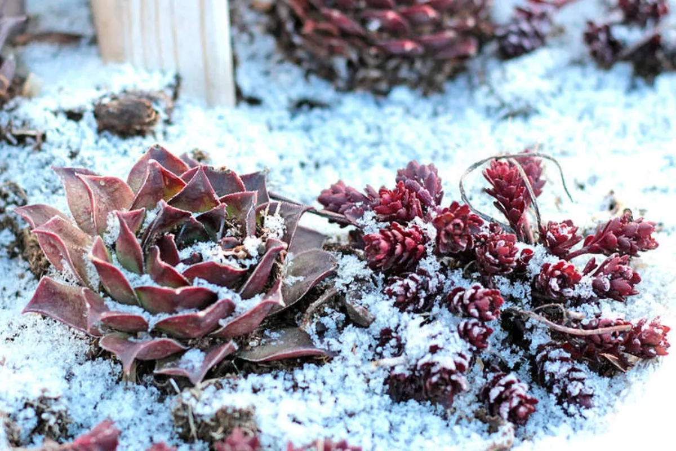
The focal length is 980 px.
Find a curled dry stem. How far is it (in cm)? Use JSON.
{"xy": [570, 328], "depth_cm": 31.7}
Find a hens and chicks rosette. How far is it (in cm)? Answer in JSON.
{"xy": [176, 264], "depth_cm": 31.1}
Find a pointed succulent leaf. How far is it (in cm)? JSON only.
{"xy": [284, 348], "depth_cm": 31.8}
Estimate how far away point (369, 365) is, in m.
0.319
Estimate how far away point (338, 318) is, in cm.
33.5
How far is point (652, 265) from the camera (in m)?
0.359
